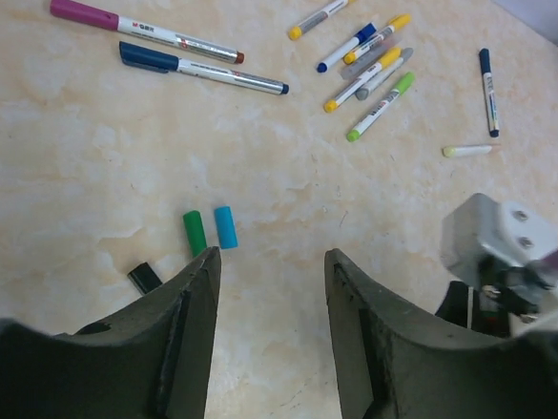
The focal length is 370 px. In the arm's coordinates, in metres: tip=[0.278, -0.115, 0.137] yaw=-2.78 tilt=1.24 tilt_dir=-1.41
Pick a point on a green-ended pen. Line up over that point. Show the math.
Green-ended pen: at (402, 86)
Where the gripper would land: (185, 289)
Gap right in the image ≈ 0.224 m
Gap up in the image ≈ 0.235 m
Image right, in the arm's axes = (cos(yaw), sin(yaw)) = (cos(-2.78), sin(-2.78)) = (-0.935, -0.354)
Image up, in the arm's axes = (-sin(yaw), cos(yaw)) = (0.354, -0.935)
Move = gap right * image right + gap up * image up = 0.224 * (-0.935, -0.354) + 0.235 * (0.354, -0.935) = (-0.126, -0.299) m
Goal = tip + move = (0.278, -0.115) + (-0.126, -0.299) = (0.152, -0.414) m
Distance to move = sqrt((-0.126)^2 + (-0.299)^2) = 0.324 m
Lined up to begin with (within 0.02 m)? 0.324 >= 0.02, so no
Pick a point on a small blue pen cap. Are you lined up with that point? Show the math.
Small blue pen cap: at (225, 226)
Where the gripper would land: (185, 289)
Gap right in the image ≈ 0.023 m
Gap up in the image ≈ 0.046 m
Image right, in the arm's axes = (cos(yaw), sin(yaw)) = (cos(-2.78), sin(-2.78)) = (-0.935, -0.354)
Image up, in the arm's axes = (-sin(yaw), cos(yaw)) = (0.354, -0.935)
Move = gap right * image right + gap up * image up = 0.023 * (-0.935, -0.354) + 0.046 * (0.354, -0.935) = (-0.005, -0.051) m
Goal = tip + move = (0.278, -0.115) + (-0.005, -0.051) = (0.273, -0.166) m
Distance to move = sqrt((-0.005)^2 + (-0.051)^2) = 0.051 m
Lined up (within 0.02 m)? 0.051 >= 0.02, so no
